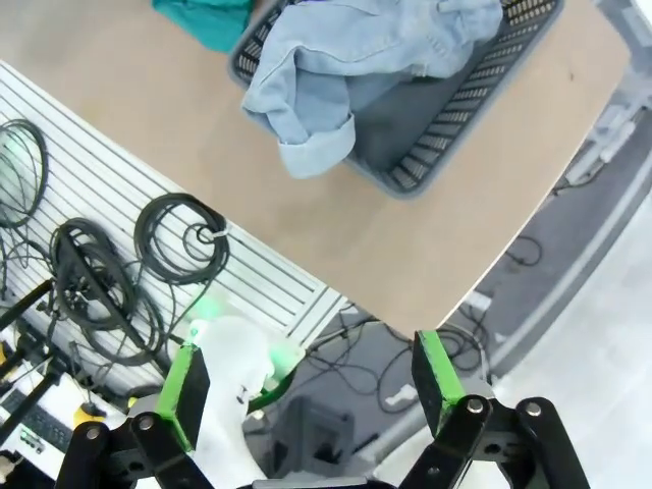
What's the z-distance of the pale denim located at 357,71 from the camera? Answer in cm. 28.1 cm.
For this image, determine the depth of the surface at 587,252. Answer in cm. 134.9 cm.
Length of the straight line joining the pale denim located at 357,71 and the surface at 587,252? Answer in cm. 155.6 cm.
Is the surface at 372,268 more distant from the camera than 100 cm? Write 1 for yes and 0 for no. 0
